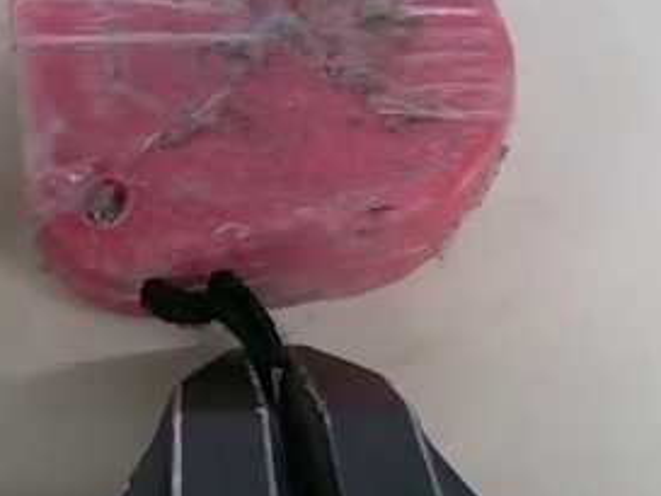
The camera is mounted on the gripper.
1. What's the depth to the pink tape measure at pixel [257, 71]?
about 10.6 cm
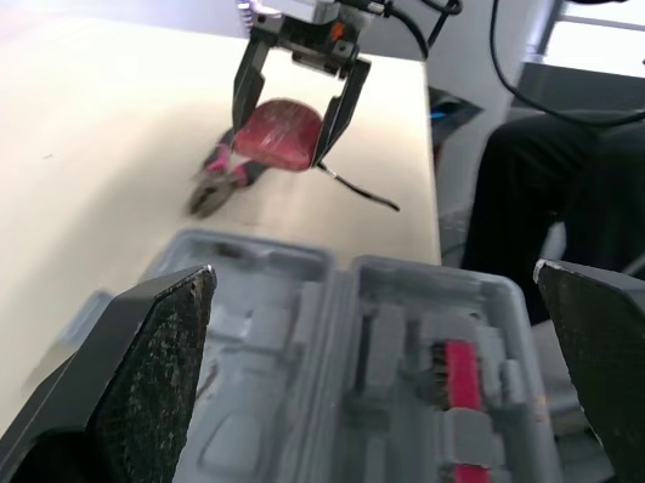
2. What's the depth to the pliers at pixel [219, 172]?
about 42.0 cm
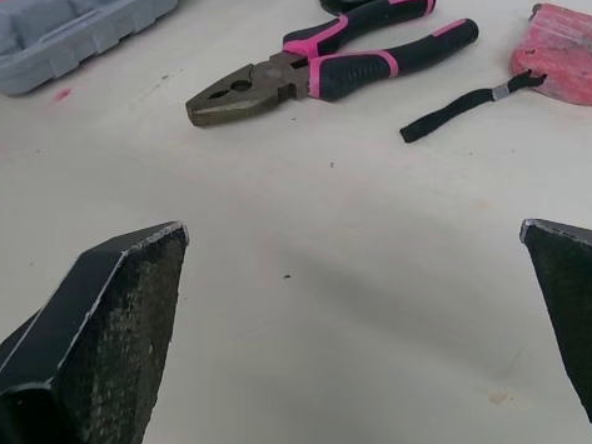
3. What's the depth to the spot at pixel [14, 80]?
about 23.9 cm
